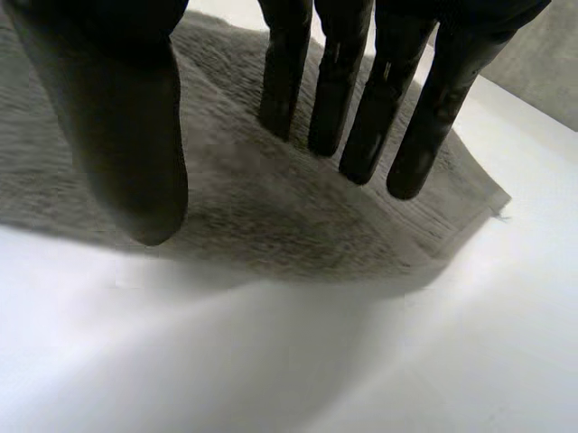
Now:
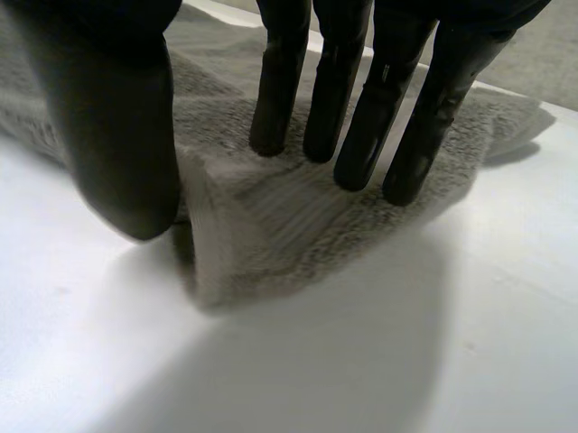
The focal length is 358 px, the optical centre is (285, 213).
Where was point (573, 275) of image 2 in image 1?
out of view
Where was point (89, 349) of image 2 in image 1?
out of view
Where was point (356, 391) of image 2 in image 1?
out of view
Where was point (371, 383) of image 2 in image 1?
out of view
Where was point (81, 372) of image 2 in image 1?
out of view
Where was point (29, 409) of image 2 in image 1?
out of view
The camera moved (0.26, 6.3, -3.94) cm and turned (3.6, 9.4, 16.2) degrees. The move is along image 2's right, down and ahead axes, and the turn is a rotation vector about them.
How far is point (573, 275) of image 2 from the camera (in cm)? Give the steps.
In image 1: out of view, so can't triangulate
Estimated depth: about 15.4 cm
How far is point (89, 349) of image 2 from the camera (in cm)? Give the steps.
In image 1: out of view, so can't triangulate
Estimated depth: about 9.5 cm
